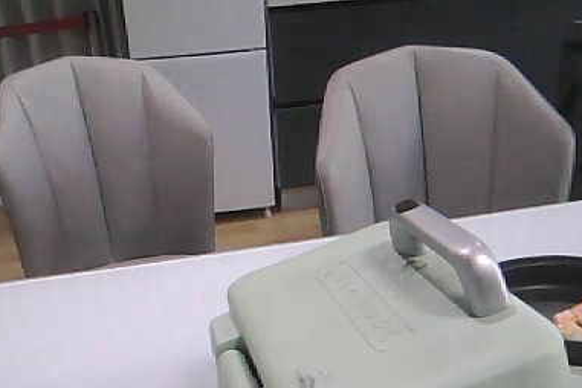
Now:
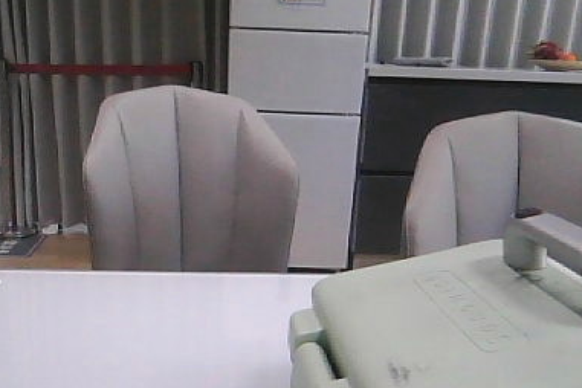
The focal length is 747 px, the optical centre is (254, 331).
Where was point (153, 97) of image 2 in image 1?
[51, 72]
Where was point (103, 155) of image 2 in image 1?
[9, 141]
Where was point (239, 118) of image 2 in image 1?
[142, 83]
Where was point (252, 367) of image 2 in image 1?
[185, 363]
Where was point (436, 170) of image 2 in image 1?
[340, 117]
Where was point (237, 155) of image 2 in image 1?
[146, 121]
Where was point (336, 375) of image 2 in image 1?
[256, 382]
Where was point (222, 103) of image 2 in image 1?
[123, 70]
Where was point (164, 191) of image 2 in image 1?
[78, 168]
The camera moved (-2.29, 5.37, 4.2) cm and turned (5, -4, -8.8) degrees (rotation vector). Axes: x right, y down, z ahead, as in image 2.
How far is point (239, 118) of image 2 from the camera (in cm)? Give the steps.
Same point in image 1: (142, 83)
Lens distortion: small
With the camera's turn undone = (142, 83) rotated by (-5, 4, 8.8) degrees = (230, 145)
Disparity in y = 145 - 118 = 27 px
Pixels from centre = 145 - 331 = -186 px
Depth = (focal length * move down - pixels from centre * move ahead) / disparity = (747 * 5.37 - (-186) * 4.2) / 27 = (4011.39 - (-781.2)) / 27 = 4792.59 / 27 = 177.5 cm
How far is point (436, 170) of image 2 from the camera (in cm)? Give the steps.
Same point in image 1: (340, 117)
Lens distortion: small
With the camera's turn undone = (340, 117) rotated by (-5, 4, 8.8) degrees = (418, 203)
Disparity in y = 203 - 170 = 33 px
Pixels from centre = 203 - 331 = -128 px
Depth = (focal length * move down - pixels from centre * move ahead) / disparity = (747 * 5.37 - (-128) * 4.2) / 33 = (4011.39 - (-537.6)) / 33 = 4548.99 / 33 = 137.8 cm
